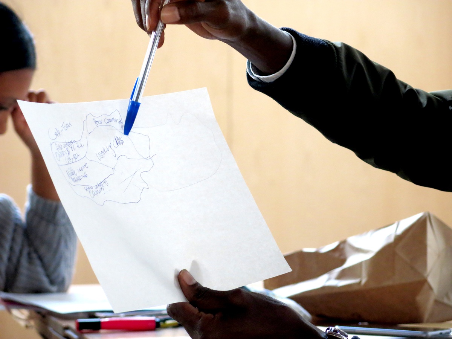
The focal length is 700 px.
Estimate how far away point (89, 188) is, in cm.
75.0
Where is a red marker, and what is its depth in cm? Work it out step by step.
Position in the image: (123, 323)
Edges: (75, 324), (177, 323)
Apparent size = √((177 - 75)² + (324 - 323)²) = 102 px
Actual size ≈ 13.5 cm
Distance = focal length × actual size / apparent size = 700 × 13.5 / 102 = 92.6 cm
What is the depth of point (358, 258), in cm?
100.4
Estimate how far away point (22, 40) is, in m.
1.345
